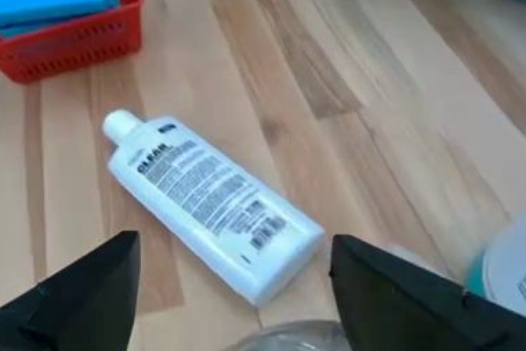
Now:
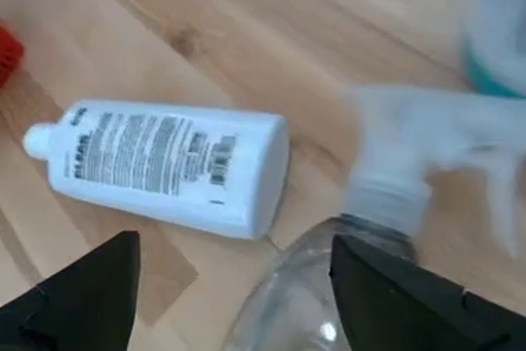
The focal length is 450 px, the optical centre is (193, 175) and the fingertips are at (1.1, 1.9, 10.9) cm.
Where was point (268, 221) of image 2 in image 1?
[268, 298]
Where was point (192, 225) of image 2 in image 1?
[210, 265]
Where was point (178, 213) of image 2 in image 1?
[206, 249]
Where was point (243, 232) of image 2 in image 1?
[249, 295]
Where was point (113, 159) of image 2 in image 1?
[179, 177]
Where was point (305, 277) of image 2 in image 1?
out of view
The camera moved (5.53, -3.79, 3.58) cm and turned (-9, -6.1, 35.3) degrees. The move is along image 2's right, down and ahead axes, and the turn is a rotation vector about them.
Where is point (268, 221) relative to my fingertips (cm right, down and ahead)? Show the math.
In image 1: (268, 298)
Lens distortion: small
Without the rotation = (268, 298) rotated by (9, 6.1, -35.3) degrees = (351, 151)
Shift in x = 351 - 268 = 83 px
Pixels from centre = 351 - 193 = 158 px
Depth = (focal length * move right - pixels from centre * move ahead) / shift = (450 * 5.53 - 158 * 3.58) / 83 = (2488.5 - 565.64) / 83 = 1922.86 / 83 = 23.2 cm
Right of the camera = (x - centre x) * depth / focal length = (268 - 193) * 23.2 / 450 = 3.9 cm
Down from the camera = (y - centre y) * depth / focal length = (221 - 175) * 23.2 / 450 = 2.4 cm
From the fingertips = (right, down, depth) - fingertips = (3.9, 2.4, 23.2) - (1.1, 1.9, 10.9) = (2.8, 0.5, 12.3) cm
Between the fingers? no
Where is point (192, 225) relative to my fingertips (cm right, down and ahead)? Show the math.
In image 1: (210, 265)
Lens distortion: small
Without the rotation = (210, 265) rotated by (9, 6.1, -35.3) degrees = (283, 158)
Shift in x = 283 - 192 = 91 px
Pixels from centre = 283 - 193 = 90 px
Depth = (focal length * move right - pixels from centre * move ahead) / shift = (450 * 5.53 - 90 * 3.58) / 91 = (2488.5 - 322.2) / 91 = 2166.3 / 91 = 23.8 cm
Right of the camera = (x - centre x) * depth / focal length = (192 - 193) * 23.8 / 450 = -0.1 cm
Down from the camera = (y - centre y) * depth / focal length = (225 - 175) * 23.8 / 450 = 2.6 cm
From the fingertips = (right, down, depth) - fingertips = (-0.1, 2.6, 23.8) - (1.1, 1.9, 10.9) = (-1.2, 0.7, 12.9) cm
Between the fingers? no
